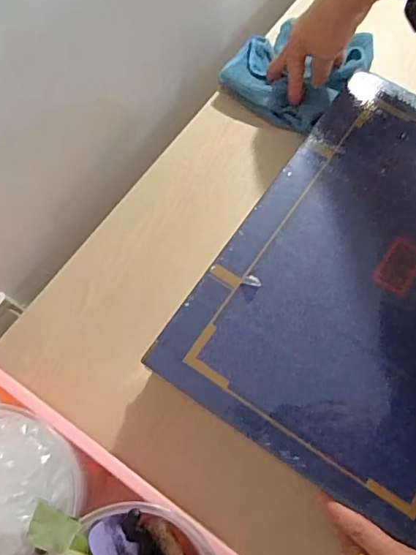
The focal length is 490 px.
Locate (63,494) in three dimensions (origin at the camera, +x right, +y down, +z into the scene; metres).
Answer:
(-0.097, 0.146, 0.333)

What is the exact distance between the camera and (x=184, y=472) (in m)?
0.472

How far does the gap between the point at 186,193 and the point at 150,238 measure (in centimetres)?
6.6

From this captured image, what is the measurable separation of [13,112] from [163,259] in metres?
0.219

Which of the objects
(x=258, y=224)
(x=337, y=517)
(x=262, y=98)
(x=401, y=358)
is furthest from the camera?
(x=262, y=98)

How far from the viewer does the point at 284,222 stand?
470 millimetres

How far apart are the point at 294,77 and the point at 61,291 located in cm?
34.6

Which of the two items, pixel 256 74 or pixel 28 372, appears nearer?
pixel 28 372

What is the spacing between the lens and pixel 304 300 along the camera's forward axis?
0.448 m

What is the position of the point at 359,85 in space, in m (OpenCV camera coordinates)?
(0.166, -0.209, 0.543)

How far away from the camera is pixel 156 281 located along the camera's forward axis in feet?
1.769

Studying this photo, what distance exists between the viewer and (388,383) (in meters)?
0.418

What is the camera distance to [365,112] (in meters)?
0.511

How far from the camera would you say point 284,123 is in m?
0.584

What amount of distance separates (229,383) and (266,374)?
34 mm

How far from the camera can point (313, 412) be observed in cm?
41.5

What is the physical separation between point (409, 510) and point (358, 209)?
268 mm

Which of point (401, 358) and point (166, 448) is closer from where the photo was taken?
point (401, 358)

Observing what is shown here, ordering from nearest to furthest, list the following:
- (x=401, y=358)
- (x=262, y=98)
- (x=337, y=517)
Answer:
1. (x=337, y=517)
2. (x=401, y=358)
3. (x=262, y=98)

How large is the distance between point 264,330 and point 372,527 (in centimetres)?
18.1

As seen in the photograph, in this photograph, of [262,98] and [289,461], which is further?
[262,98]

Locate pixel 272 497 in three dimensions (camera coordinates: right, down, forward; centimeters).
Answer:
(6.3, 21.5, 47.2)

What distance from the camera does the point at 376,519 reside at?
1.245 ft
